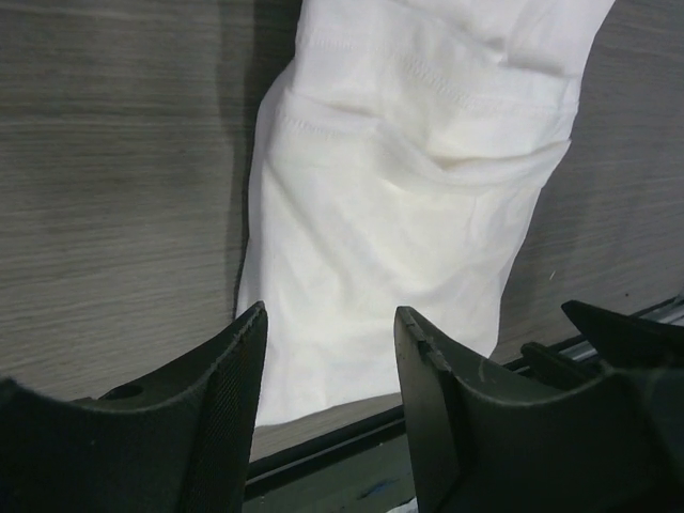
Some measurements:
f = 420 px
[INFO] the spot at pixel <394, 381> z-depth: 29.7 centimetres
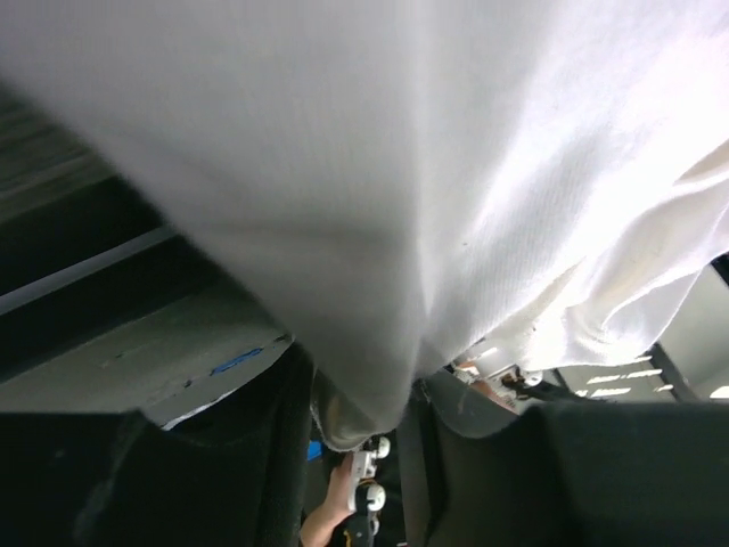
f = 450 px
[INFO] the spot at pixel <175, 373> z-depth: 12.8 centimetres
